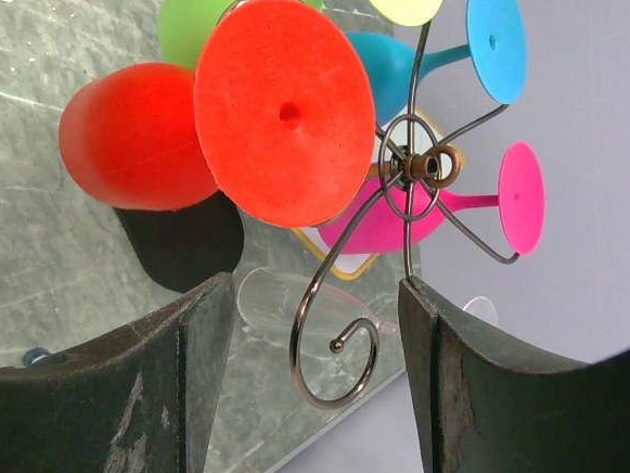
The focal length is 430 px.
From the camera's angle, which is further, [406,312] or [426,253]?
[426,253]

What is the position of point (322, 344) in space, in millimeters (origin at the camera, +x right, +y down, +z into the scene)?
(11, 158, 627)

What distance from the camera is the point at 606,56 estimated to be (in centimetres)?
50.4

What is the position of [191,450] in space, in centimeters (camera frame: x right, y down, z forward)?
(-3.2, 5.5, 11.0)

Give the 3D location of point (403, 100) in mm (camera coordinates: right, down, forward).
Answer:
(65, -99, 306)

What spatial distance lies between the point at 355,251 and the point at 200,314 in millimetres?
268

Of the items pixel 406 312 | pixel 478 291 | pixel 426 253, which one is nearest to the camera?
pixel 406 312

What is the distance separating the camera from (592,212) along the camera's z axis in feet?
1.822

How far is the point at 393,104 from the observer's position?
306 millimetres

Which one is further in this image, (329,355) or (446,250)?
(446,250)

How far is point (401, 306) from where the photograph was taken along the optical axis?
144 millimetres

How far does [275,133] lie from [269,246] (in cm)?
42.1

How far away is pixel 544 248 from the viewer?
2.012 ft

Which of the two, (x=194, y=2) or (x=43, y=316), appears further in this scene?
(x=43, y=316)

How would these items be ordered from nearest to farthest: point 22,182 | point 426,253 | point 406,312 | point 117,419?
1. point 117,419
2. point 406,312
3. point 22,182
4. point 426,253

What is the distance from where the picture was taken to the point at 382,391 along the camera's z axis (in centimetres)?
77.5

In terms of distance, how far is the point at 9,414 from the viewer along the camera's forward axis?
2.04 inches

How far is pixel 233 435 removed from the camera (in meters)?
0.530

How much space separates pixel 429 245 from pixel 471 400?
2.348 ft

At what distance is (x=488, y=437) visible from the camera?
0.219ft

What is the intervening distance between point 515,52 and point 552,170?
1.243 feet

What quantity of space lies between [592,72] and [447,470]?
0.594 metres

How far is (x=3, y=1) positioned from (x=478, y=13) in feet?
1.259
